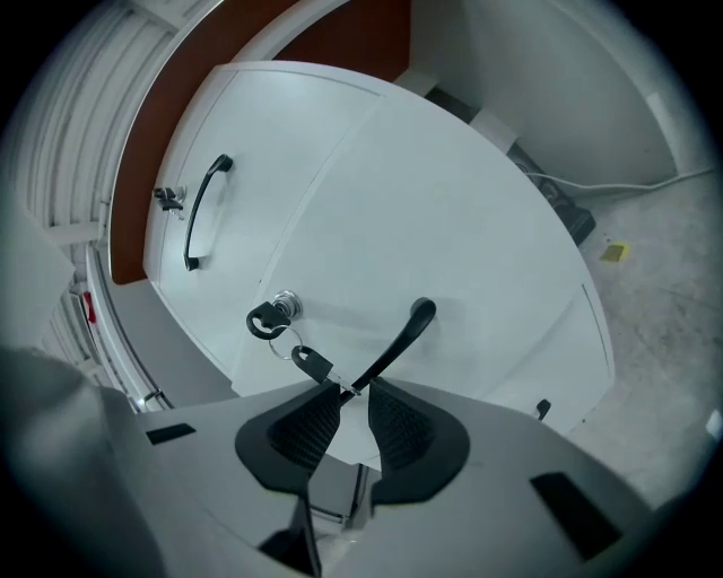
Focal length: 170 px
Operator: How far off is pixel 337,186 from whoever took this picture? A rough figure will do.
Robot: 85mm
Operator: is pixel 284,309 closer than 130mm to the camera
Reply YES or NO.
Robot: YES
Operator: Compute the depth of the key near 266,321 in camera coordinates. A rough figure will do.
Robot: 93mm
